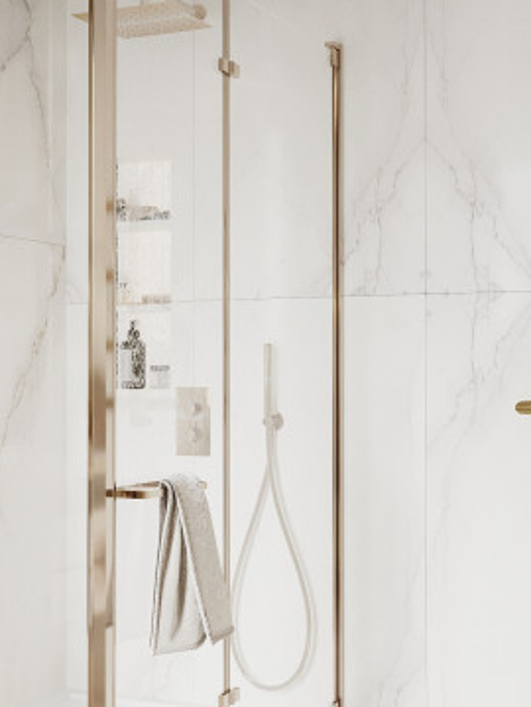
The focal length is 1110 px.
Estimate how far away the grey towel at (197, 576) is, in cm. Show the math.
Edge pixels: (192, 476), (192, 651)
Actual span ≈ 35.6 cm
Span in pixels = 651 - 476 = 175 px
Depth = focal length · actual span / span in pixels = 1110 · 35.6 / 175 = 225.8 cm
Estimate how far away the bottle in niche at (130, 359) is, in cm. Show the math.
Edge pixels: (132, 320), (132, 389)
Actual span ≈ 13.4 cm
Span in pixels = 389 - 320 = 69 px
Depth = focal length · actual span / span in pixels = 1110 · 13.4 / 69 = 215.6 cm
